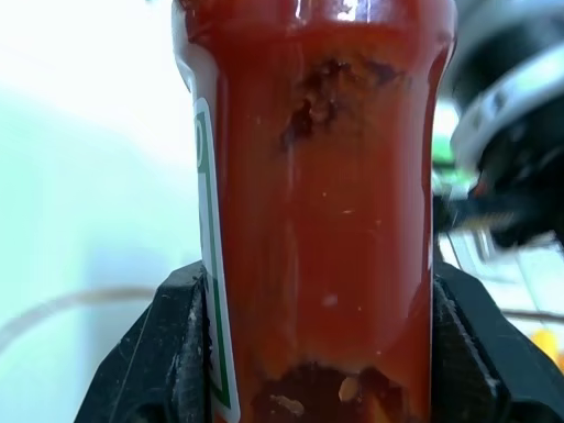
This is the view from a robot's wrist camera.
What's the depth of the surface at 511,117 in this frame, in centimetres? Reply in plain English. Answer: Measured from the camera, the surface at 511,117 is 13.2 cm away.
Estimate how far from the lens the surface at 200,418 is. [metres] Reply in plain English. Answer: The surface at 200,418 appears at a camera distance of 0.069 m.
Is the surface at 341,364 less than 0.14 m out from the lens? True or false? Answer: true
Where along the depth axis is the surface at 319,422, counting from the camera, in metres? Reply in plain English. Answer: The camera sees the surface at 319,422 at a depth of 0.065 m.
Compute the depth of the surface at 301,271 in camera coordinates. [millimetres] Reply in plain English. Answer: In camera coordinates, the surface at 301,271 has a depth of 63 mm.
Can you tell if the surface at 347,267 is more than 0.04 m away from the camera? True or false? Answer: true
